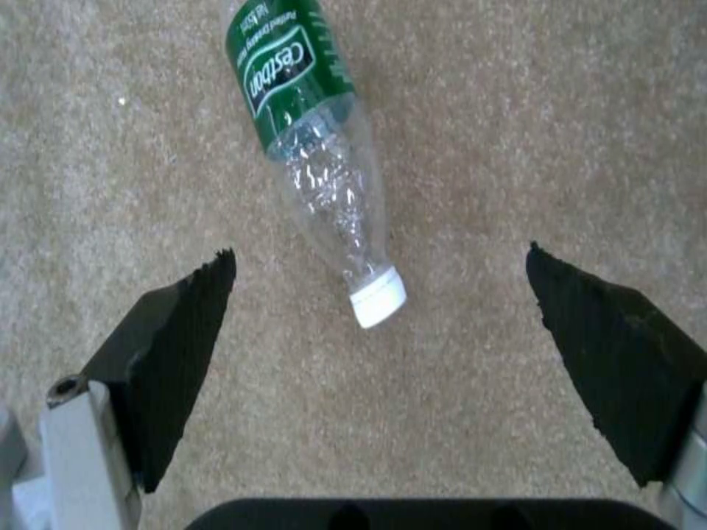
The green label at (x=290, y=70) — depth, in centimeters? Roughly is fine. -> 20
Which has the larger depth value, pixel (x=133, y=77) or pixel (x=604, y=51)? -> pixel (x=133, y=77)
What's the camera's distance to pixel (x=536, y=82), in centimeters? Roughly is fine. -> 24
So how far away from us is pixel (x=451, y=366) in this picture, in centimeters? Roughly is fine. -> 25
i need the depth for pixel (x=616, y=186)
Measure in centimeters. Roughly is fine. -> 23
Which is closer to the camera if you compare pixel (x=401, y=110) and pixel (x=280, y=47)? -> pixel (x=280, y=47)
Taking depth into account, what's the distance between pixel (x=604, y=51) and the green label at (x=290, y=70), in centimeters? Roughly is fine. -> 20
